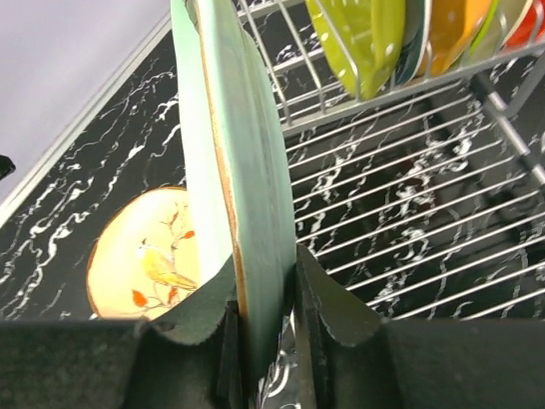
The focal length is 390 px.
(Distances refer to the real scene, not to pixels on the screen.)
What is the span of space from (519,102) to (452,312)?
0.766 feet

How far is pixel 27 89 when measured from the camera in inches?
24.55

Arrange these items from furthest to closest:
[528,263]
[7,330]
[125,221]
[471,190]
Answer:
[125,221], [471,190], [528,263], [7,330]

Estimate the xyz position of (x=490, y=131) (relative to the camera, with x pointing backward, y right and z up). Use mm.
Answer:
(-500, 283, 95)

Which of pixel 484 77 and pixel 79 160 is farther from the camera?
pixel 79 160

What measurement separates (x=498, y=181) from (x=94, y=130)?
595 millimetres

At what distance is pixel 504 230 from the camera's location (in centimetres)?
45.2

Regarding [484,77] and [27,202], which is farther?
[27,202]

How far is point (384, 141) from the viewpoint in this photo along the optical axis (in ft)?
1.72

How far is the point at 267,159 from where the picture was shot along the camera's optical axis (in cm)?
11.0

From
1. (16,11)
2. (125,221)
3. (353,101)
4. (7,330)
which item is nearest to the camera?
(7,330)

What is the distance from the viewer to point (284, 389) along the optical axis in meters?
0.43

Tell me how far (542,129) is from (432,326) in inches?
22.52

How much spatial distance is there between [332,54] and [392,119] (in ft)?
0.73

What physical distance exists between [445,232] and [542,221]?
0.11 metres

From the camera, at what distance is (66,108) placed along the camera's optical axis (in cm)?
69.3

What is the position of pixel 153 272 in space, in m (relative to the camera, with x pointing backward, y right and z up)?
(-0.495, -0.151, -0.086)

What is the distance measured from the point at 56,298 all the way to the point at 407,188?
19.30 inches

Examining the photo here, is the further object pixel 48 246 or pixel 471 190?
pixel 48 246

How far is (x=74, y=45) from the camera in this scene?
65.1 centimetres

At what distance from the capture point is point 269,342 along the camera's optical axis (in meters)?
0.10

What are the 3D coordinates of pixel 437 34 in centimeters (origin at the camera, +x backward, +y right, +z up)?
(-24.9, 10.7, 11.0)

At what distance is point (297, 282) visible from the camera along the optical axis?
4.17 inches
